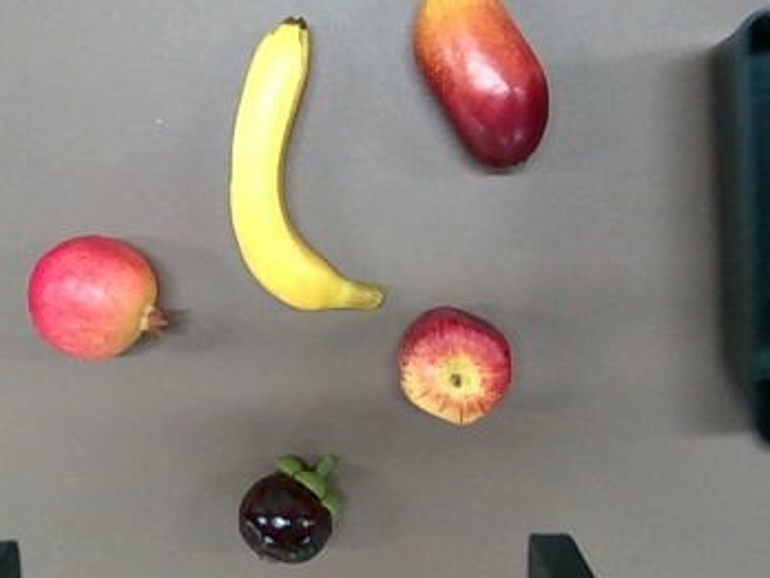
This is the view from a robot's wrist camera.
Tell me how wide the apple is. 2.8 inches.
What's the length of the vector from the fruits near (284, 519) to the banana near (271, 171)? 8.6 inches.
